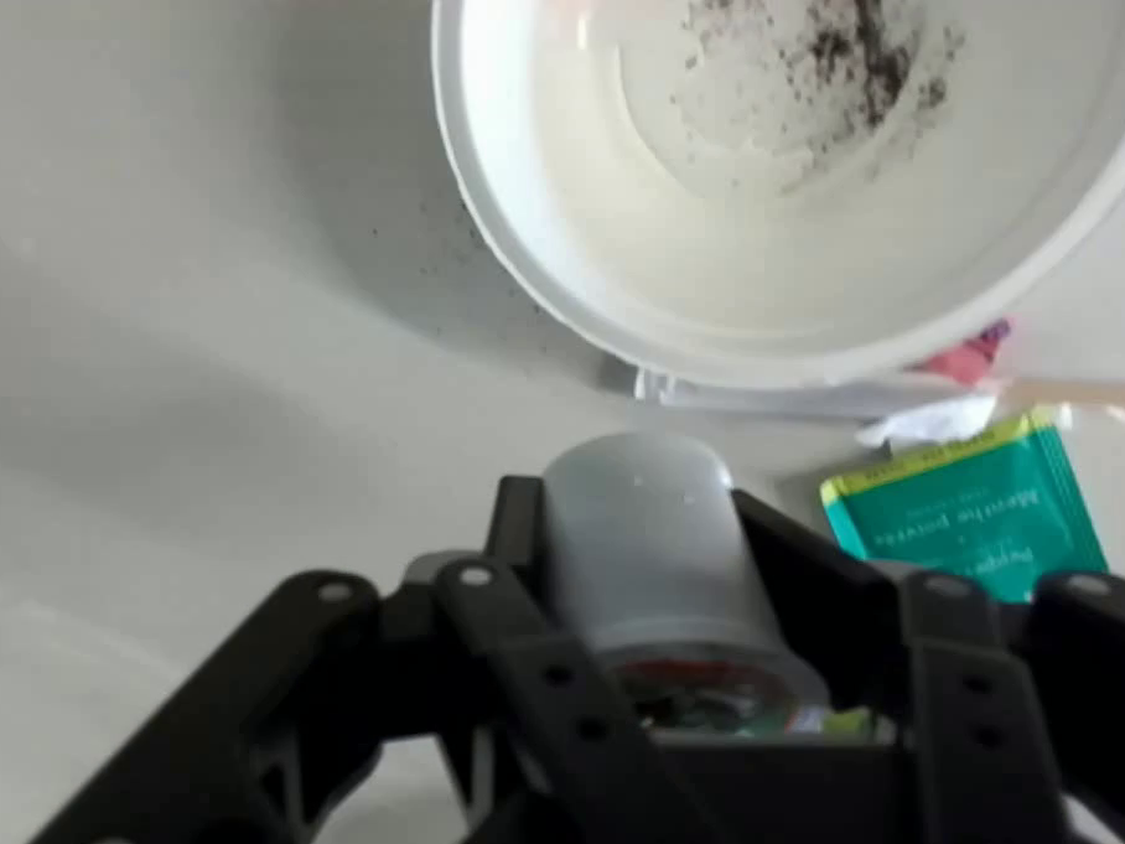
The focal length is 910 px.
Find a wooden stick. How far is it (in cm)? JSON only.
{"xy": [1098, 395], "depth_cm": 24.7}
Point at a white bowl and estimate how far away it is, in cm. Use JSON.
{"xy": [720, 291], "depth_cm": 23.7}
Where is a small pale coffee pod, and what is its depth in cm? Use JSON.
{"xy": [652, 547], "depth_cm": 14.3}
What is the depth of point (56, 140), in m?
0.294
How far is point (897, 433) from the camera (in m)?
0.256
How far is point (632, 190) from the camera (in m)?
0.252
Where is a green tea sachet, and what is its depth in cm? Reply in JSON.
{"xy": [974, 521], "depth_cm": 25.9}
